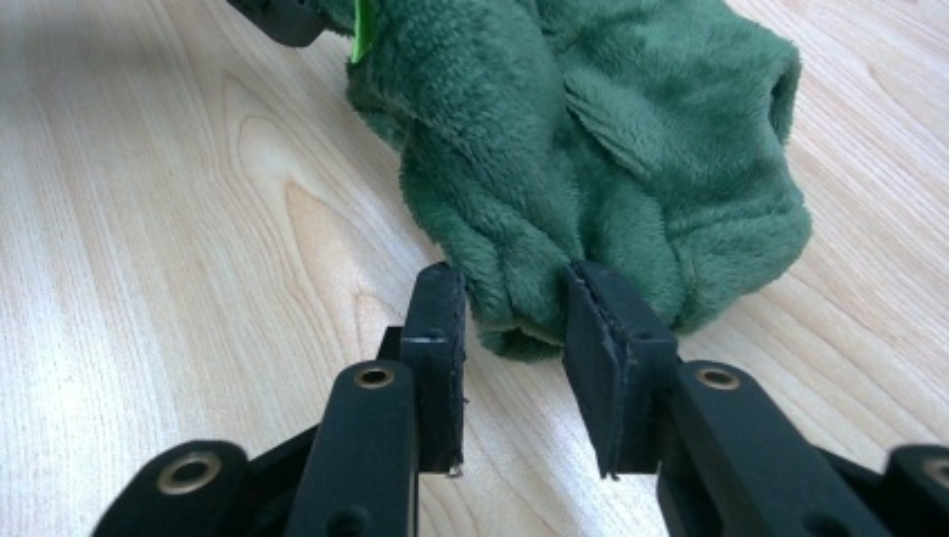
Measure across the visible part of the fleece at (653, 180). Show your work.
Physical span ≈ 9.8 cm
Opposite edges: (401, 180), (791, 180)
Apparent span = 791 - 401 = 390 px
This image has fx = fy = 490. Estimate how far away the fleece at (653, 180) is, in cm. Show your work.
Distance = focal length * physical span / apparent span = 490 * 9.8 / 390 = 12.3 cm
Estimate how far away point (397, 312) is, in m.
0.164
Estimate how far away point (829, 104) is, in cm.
19.7
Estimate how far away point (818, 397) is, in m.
0.147
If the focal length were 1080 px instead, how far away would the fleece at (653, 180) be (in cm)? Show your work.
Distance = focal length * physical span / apparent span = 1080 * 9.8 / 390 = 27.1 cm
